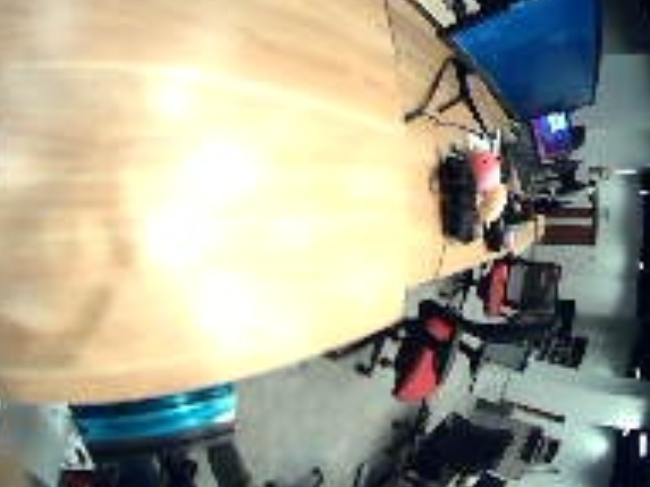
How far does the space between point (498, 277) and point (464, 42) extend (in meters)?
2.031

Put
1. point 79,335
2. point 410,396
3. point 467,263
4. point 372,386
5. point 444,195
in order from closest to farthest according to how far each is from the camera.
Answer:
point 79,335 < point 444,195 < point 467,263 < point 410,396 < point 372,386

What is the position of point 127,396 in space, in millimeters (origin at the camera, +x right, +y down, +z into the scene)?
(-187, 164, 187)

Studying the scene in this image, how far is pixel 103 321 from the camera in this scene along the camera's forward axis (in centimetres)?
17.1

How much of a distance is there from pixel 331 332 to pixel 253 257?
162 mm

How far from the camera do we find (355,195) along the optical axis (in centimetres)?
34.7

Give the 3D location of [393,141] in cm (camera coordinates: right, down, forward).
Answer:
(11.6, -16.3, 39.3)

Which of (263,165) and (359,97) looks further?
(359,97)

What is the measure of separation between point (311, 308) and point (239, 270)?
11.0 centimetres

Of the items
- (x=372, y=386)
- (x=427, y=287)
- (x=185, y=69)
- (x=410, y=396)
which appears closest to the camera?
(x=185, y=69)

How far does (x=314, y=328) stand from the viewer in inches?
12.90

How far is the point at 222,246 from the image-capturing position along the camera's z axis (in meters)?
0.237

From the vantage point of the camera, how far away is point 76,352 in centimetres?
15.4

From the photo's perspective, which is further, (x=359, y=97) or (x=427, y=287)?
(x=427, y=287)

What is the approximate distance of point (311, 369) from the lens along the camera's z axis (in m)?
1.260

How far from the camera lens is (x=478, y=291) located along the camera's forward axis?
1984mm

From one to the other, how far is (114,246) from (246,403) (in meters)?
1.154

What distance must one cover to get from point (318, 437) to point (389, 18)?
1990mm

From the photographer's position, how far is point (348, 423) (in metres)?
1.571

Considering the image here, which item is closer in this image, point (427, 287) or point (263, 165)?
point (263, 165)

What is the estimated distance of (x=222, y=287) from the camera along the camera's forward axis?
9.55 inches

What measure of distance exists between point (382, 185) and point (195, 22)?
332 millimetres

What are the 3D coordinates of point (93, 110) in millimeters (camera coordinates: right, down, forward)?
(-195, -109, 139)
